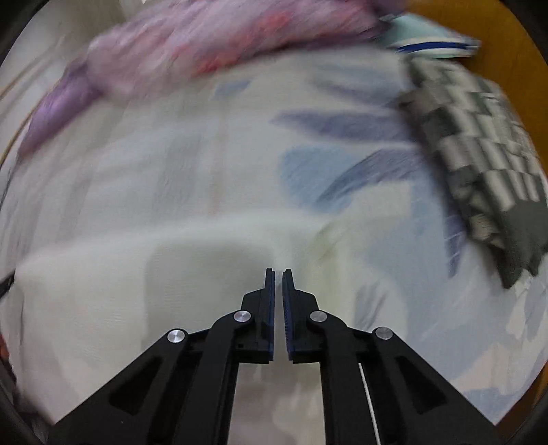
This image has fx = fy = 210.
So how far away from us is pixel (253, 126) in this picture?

It's roughly 8.5 inches from the lens.

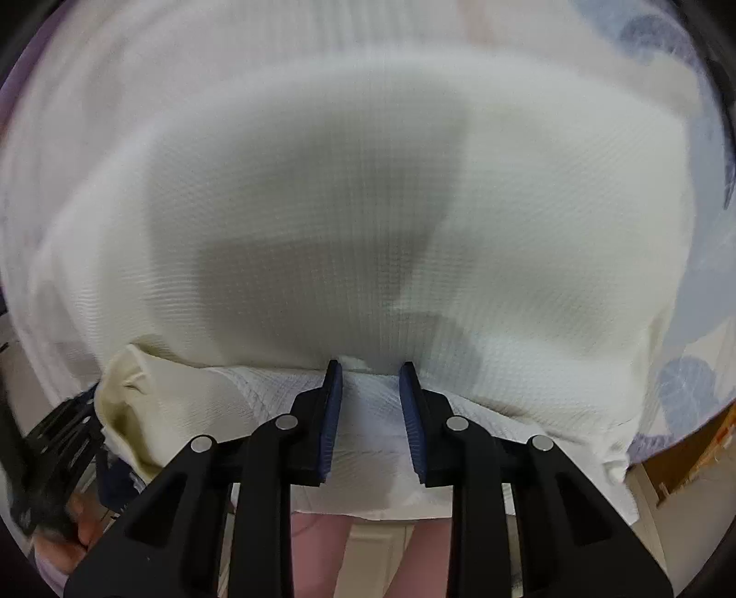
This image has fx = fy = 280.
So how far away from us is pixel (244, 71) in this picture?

It's roughly 3.7 inches from the lens.

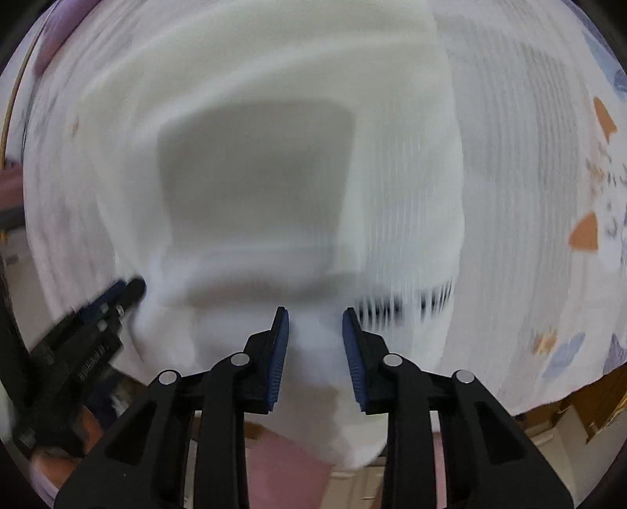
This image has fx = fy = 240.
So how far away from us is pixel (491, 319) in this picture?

It's roughly 5.3 inches from the lens.

